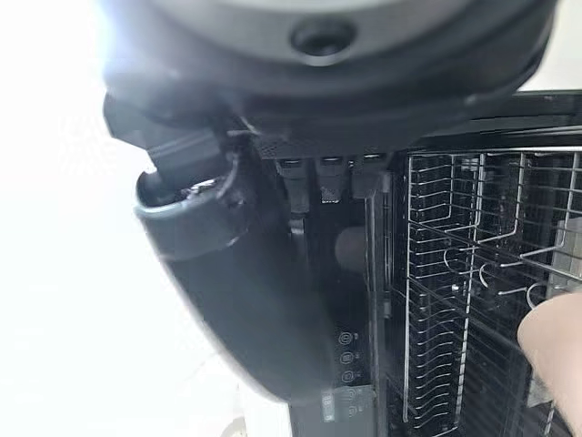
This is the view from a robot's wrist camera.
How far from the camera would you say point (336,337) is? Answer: approximately 6 in
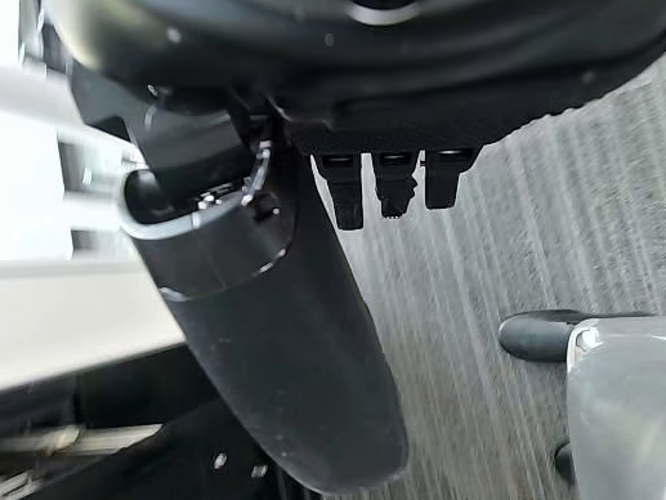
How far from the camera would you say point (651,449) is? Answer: approximately 6 in
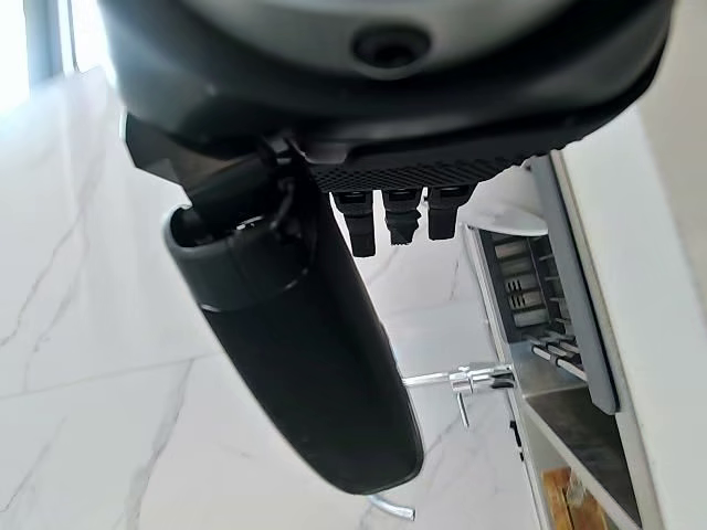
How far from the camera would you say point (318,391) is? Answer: approximately 3 in
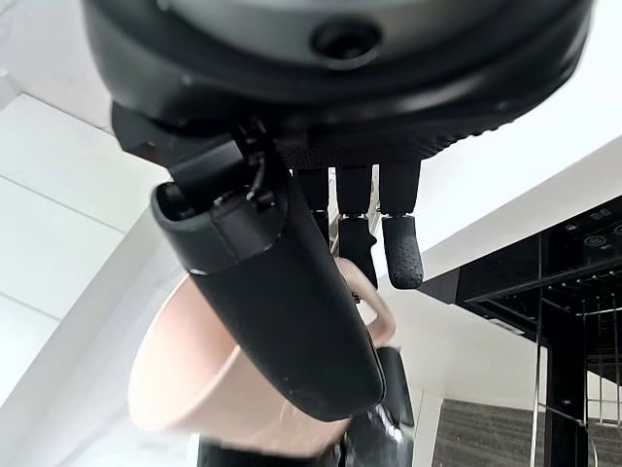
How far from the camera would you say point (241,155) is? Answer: approximately 2 in
